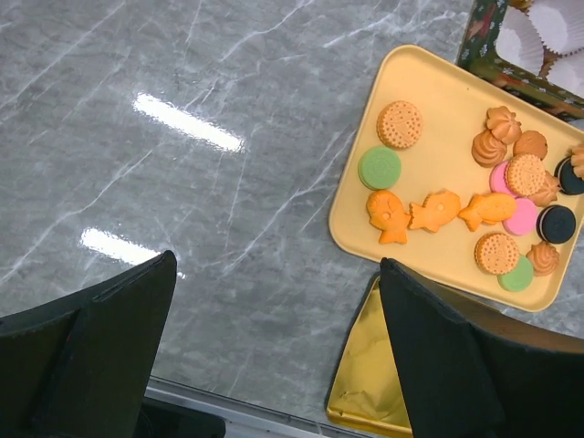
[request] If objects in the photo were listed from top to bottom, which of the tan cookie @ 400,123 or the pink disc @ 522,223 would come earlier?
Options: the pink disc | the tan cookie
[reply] the tan cookie
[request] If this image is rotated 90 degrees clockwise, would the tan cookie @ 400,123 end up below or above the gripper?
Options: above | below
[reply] below
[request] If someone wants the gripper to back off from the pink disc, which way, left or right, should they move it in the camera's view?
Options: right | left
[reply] left
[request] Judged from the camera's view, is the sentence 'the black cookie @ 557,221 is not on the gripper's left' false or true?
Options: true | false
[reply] true
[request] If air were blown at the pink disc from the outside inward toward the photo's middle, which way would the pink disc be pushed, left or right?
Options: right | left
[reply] left
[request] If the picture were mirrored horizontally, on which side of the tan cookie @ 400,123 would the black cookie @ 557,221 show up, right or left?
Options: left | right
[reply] left
